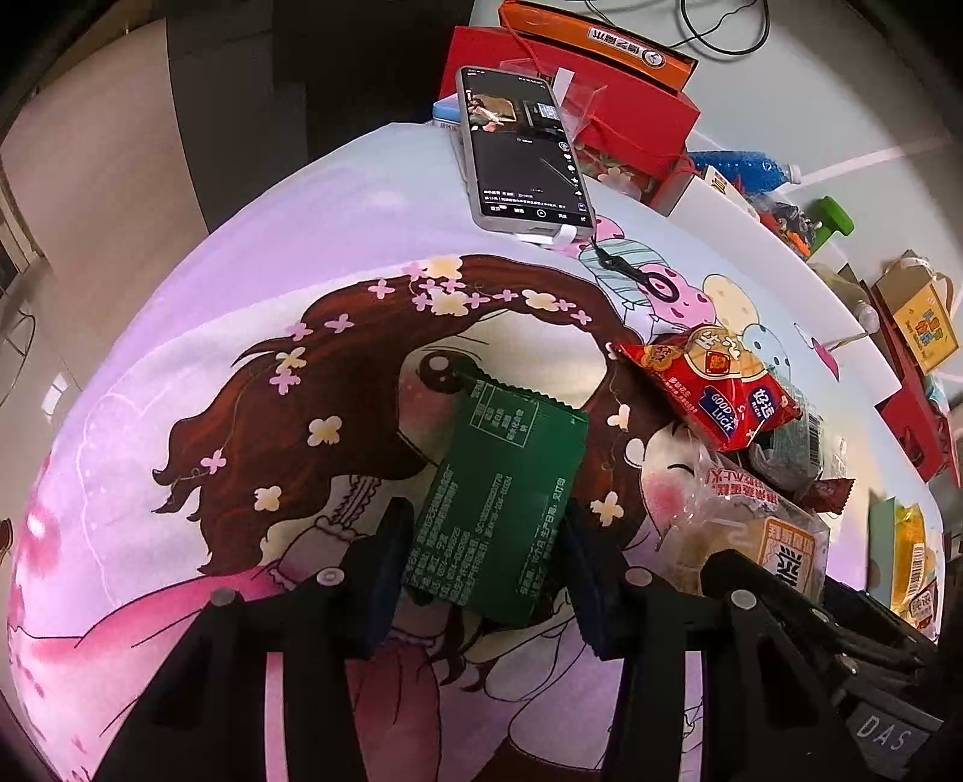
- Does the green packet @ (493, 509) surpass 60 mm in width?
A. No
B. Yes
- A
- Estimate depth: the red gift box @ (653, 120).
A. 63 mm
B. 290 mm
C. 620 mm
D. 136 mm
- B
